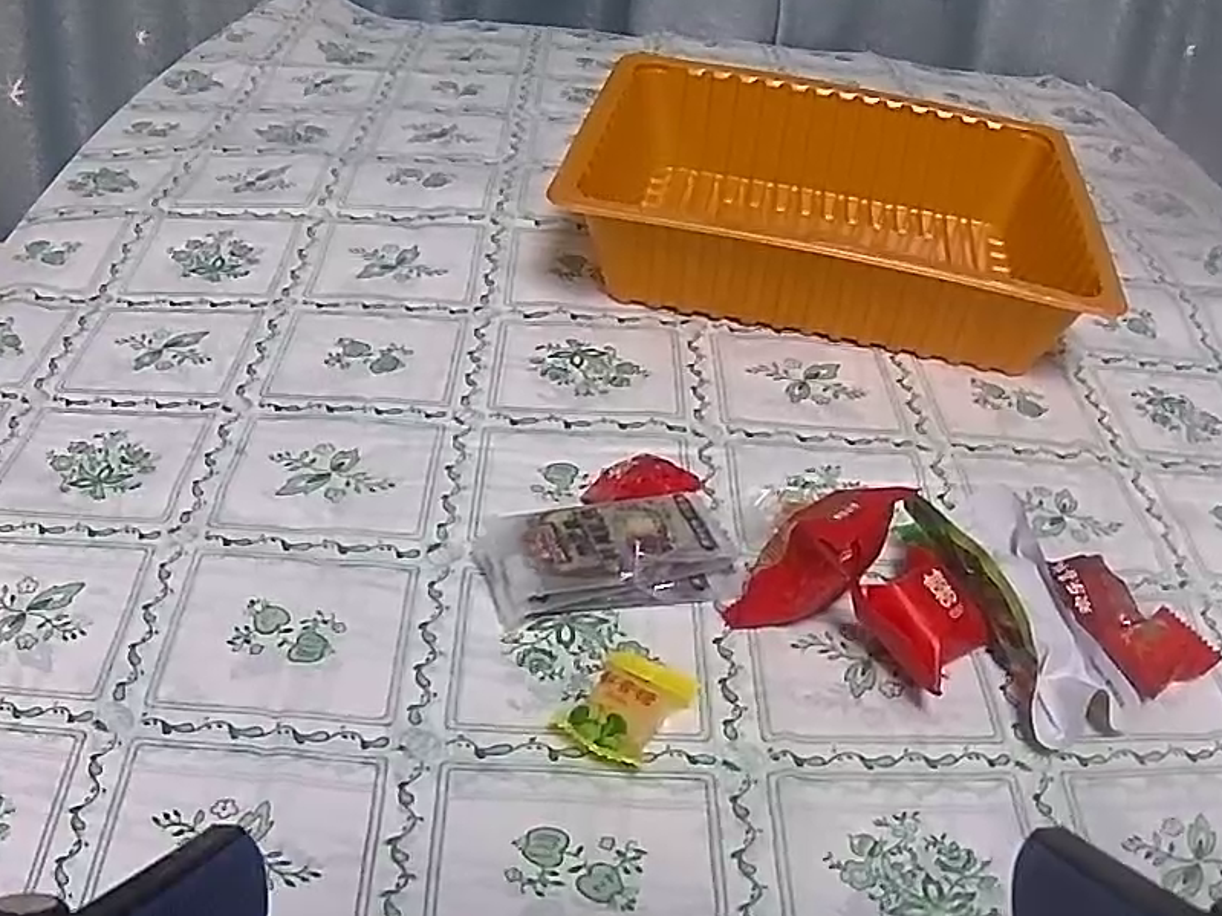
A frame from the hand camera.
What's your best estimate of how long the red sweet at (826, 540) is?
A) 4 cm
B) 7 cm
Answer: B) 7 cm
Figure out whether the red sweet at (826, 540) or the orange tray is nearer the camera.
A) the red sweet
B) the orange tray
Answer: A) the red sweet
Measure the orange tray at (793, 202) to the red sweet at (826, 540), straight line.
A) 35 cm
B) 19 cm
Answer: A) 35 cm
The red sweet at (826, 540): how wide?
A) 3 cm
B) 30 cm
C) 14 cm
D) 7 cm
Answer: A) 3 cm
